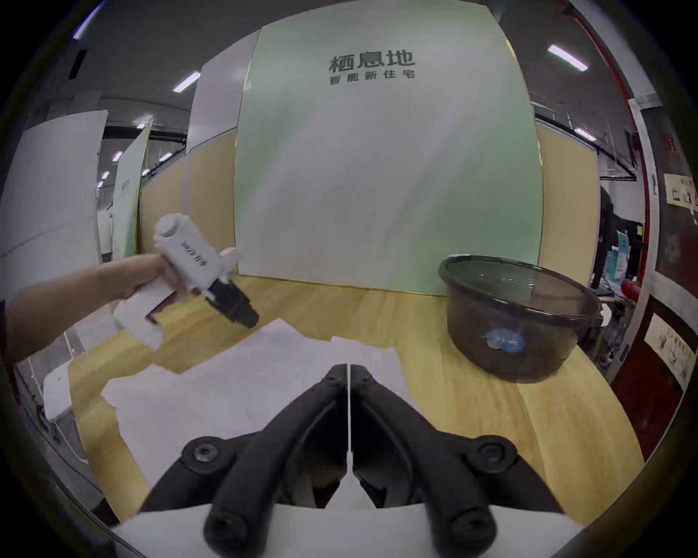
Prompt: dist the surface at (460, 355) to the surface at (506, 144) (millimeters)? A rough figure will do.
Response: approximately 625 millimeters

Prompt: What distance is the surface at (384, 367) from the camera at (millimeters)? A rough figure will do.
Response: approximately 318 millimeters

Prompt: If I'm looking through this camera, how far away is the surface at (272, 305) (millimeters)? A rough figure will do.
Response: approximately 560 millimeters

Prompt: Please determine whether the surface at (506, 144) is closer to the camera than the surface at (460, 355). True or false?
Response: false

